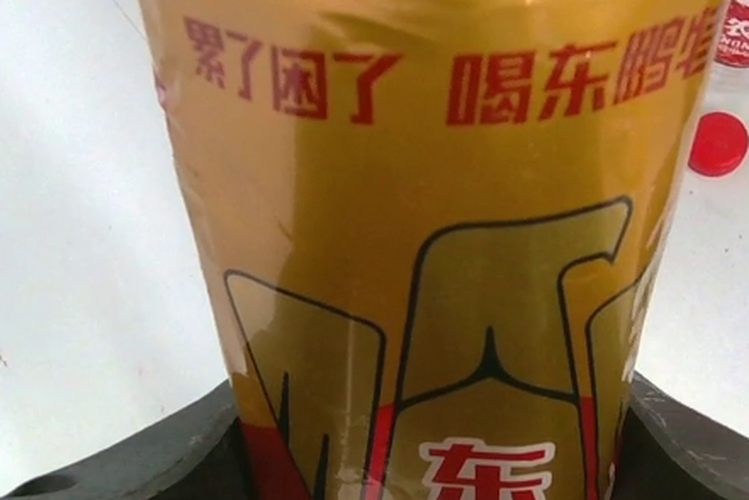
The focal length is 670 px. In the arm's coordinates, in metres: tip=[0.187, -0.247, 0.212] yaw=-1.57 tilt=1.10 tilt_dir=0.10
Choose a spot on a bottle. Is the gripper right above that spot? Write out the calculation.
Bottle: at (432, 75)
Where the gripper would land: (442, 362)
Gap right in the image ≈ 0.018 m
Gap up in the image ≈ 0.017 m
Image right, in the arm's axes = (cos(yaw), sin(yaw)) = (cos(-1.57), sin(-1.57)) = (0.001, -1.000)
Image up, in the arm's axes = (-sin(yaw), cos(yaw)) = (1.000, 0.001)
Move = gap right * image right + gap up * image up = 0.018 * (0.001, -1.000) + 0.017 * (1.000, 0.001) = (0.017, -0.018) m
New position = tip + move = (0.187, -0.247) + (0.017, -0.018) = (0.204, -0.265) m
Length of the move = sqrt(0.017^2 + (-0.018)^2) = 0.025 m
Lined up (within 0.02 m)? 0.025 >= 0.02, so no
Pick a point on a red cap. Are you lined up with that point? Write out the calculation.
Red cap: at (722, 142)
Where the gripper would land: (442, 362)
Gap right in the image ≈ 0.108 m
Gap up in the image ≈ 0.125 m
Image right, in the arm's axes = (cos(yaw), sin(yaw)) = (cos(-1.57), sin(-1.57)) = (0.001, -1.000)
Image up, in the arm's axes = (-sin(yaw), cos(yaw)) = (1.000, 0.001)
Move = gap right * image right + gap up * image up = 0.108 * (0.001, -1.000) + 0.125 * (1.000, 0.001) = (0.125, -0.108) m
New position = tip + move = (0.187, -0.247) + (0.125, -0.108) = (0.312, -0.355) m
Length of the move = sqrt(0.125^2 + (-0.108)^2) = 0.165 m
Lined up (within 0.02 m)? 0.165 >= 0.02, so no
